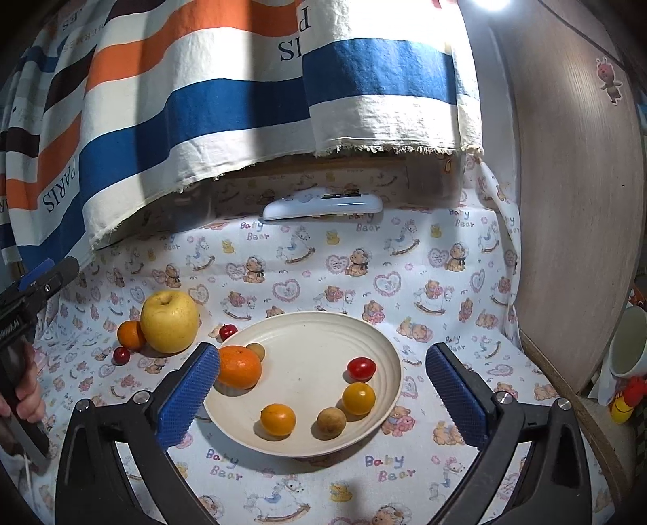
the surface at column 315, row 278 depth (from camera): 0.31 m.
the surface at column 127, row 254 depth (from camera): 0.30 m.
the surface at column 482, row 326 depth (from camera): 0.31 m.
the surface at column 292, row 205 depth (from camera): 0.28 m.
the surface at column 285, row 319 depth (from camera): 0.31 m.
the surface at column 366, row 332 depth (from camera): 0.28 m.
